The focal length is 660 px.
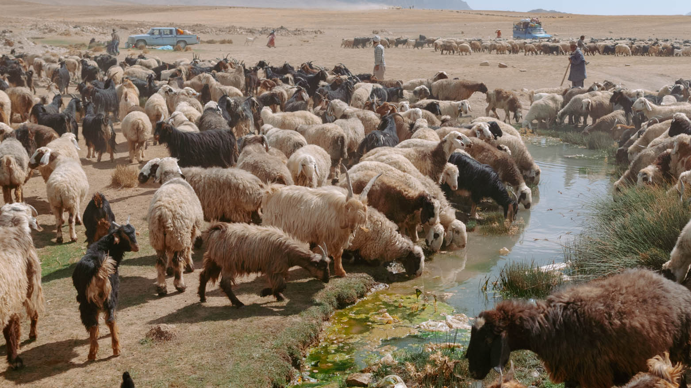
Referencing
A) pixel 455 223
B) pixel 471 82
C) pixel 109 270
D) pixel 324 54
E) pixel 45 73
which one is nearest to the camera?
pixel 109 270

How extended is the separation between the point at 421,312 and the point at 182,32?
144 feet

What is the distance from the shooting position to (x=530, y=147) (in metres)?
19.1

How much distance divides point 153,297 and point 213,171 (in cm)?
269

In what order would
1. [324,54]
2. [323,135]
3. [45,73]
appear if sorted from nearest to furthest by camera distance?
[323,135] → [45,73] → [324,54]

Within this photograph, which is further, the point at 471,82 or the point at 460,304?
the point at 471,82

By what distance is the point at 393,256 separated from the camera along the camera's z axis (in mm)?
9266

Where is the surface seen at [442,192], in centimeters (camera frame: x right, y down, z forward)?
(172, -3, 1147)

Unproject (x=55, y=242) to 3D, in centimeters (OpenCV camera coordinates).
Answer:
(-421, 72, 990)

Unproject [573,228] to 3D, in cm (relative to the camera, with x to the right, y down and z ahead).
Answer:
(408, 62, 1145)

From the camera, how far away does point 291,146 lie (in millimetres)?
13478

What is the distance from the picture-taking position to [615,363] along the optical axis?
16.1 feet

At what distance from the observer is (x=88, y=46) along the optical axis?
147ft

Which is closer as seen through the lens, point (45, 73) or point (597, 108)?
point (597, 108)

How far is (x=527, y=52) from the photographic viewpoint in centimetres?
4498

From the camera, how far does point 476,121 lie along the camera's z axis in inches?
602

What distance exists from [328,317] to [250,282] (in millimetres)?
1492

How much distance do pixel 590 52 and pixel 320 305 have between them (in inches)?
1640

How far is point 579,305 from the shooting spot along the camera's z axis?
16.6 feet

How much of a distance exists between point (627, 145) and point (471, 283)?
9.26 m

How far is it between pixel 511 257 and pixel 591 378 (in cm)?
518

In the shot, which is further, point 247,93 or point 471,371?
point 247,93

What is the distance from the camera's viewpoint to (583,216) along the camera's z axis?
1210 cm
